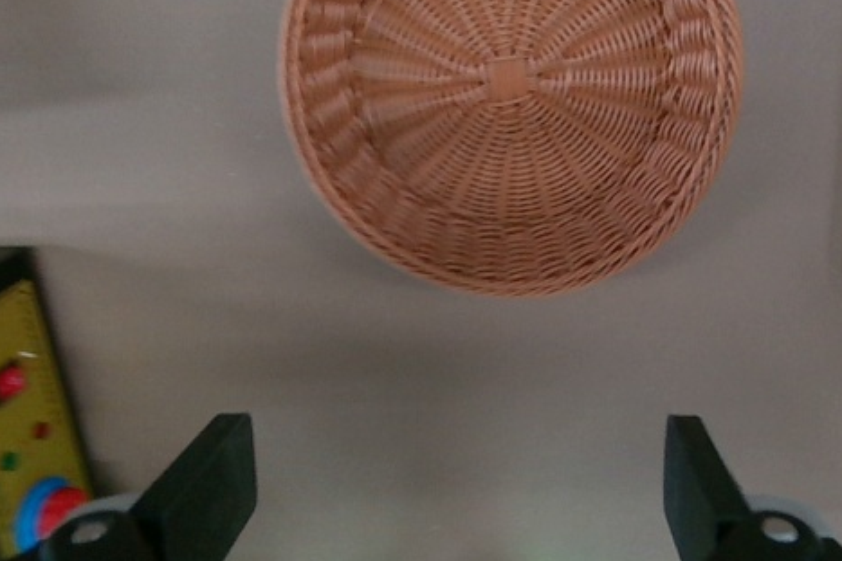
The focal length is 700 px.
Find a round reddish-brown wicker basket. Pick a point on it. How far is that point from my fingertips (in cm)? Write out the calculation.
Where the fingertips would meet: at (465, 426), depth ≈ 16.3 cm
Round reddish-brown wicker basket: at (509, 65), depth ≈ 48.1 cm
Forward = object depth - fingertip depth = 48.1 - 16.3 = 31.8 cm
Right of the fingertips ≈ 0.7 cm
Down from the fingertips ≈ -14.6 cm
Straight-line distance = sqrt(forward^2 + right^2 + down^2) = sqrt(31.8^2 + 0.7^2 + (-14.6)^2) = 35.0 cm
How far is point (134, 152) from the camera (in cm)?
51.8
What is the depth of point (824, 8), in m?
0.477
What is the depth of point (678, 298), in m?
0.548
